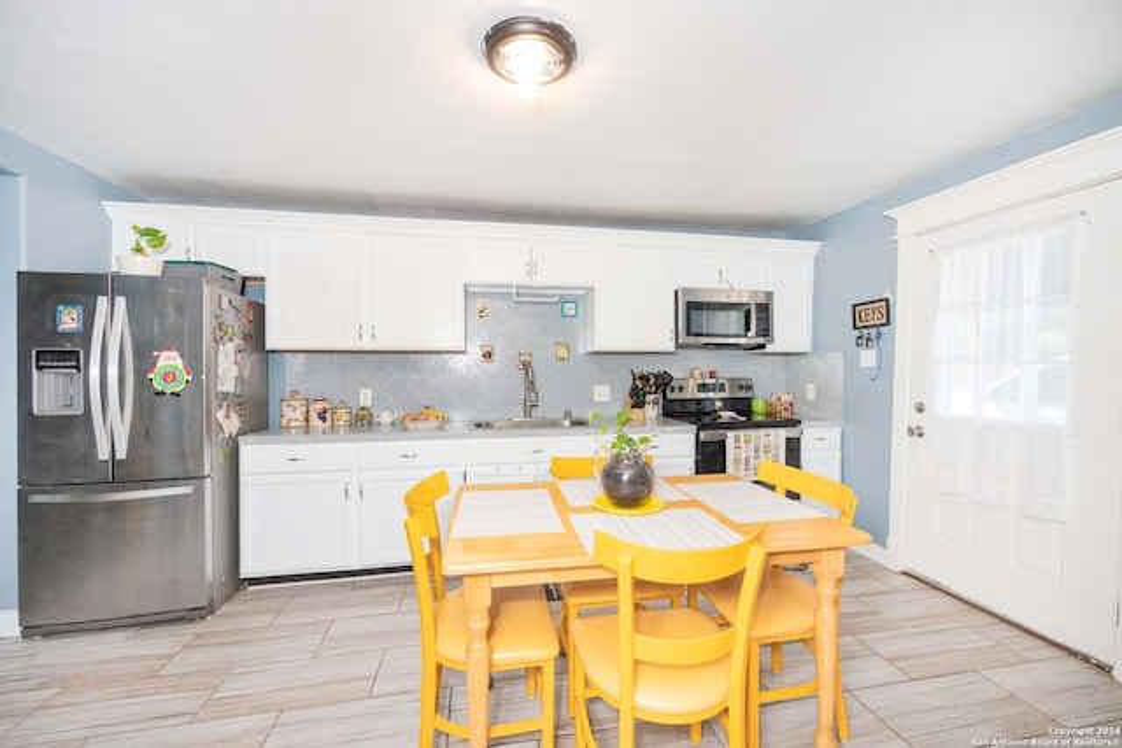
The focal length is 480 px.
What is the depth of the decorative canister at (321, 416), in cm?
320.5
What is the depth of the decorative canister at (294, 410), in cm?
317.4
